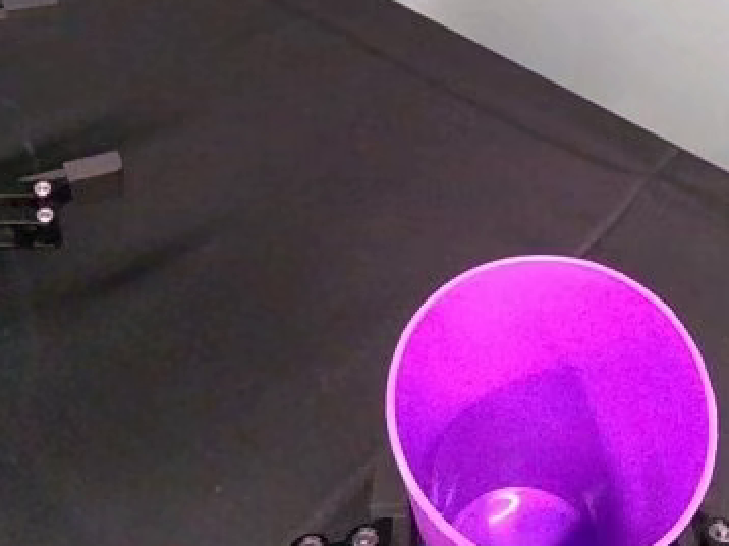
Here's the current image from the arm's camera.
Query: The point at (167, 432) is how far from the camera?
A: 5.2 inches B: 13.4 inches C: 8.3 inches
Result: B
Query: The point at (556, 388) is how far from the camera?
A: 10.5 inches B: 15.7 inches C: 7.0 inches D: 23.5 inches
Result: C
Query: Which is farther from the spot the photo was taken from, the point at (544, 198) or the point at (60, 186)?
A: the point at (544, 198) B: the point at (60, 186)
Result: A
